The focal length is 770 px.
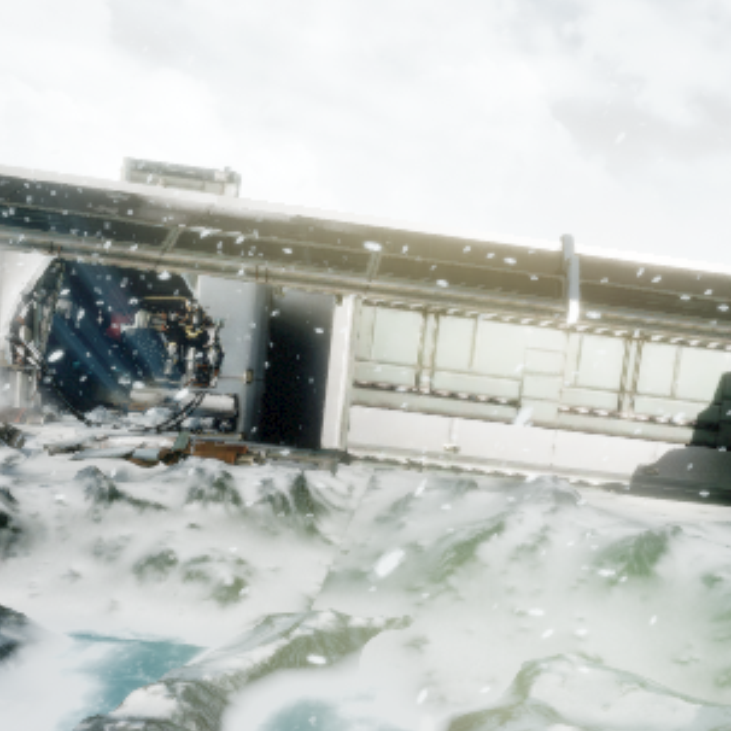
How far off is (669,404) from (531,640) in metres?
6.48

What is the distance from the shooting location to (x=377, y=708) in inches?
279

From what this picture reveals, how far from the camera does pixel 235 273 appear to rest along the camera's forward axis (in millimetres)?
14410

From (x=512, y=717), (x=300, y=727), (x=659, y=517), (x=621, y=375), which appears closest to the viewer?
(x=512, y=717)

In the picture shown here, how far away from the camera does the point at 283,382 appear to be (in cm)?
1410

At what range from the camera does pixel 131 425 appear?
14.5 metres

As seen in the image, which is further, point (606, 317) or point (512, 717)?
point (606, 317)

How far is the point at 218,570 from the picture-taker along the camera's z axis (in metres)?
9.22

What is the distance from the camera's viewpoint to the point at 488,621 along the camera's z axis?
8424 mm

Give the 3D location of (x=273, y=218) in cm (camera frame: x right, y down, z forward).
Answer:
(-169, -293, 1665)

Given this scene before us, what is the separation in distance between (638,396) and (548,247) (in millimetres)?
4512

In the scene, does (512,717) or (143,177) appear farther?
(143,177)

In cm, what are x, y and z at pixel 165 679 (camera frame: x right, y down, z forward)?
(-170, 279, 715)

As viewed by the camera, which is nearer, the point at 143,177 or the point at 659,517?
the point at 659,517

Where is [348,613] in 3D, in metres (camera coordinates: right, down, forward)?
(-0.15, 2.84, 8.83)

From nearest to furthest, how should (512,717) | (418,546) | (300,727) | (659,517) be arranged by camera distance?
1. (512,717)
2. (300,727)
3. (418,546)
4. (659,517)

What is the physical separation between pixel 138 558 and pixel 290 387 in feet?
16.8

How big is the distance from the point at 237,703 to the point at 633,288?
10.4 meters

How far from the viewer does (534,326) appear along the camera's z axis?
1326 centimetres

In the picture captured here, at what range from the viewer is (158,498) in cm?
1051

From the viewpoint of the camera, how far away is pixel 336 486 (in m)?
12.3

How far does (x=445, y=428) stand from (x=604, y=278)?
478 centimetres

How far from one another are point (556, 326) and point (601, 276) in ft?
9.17
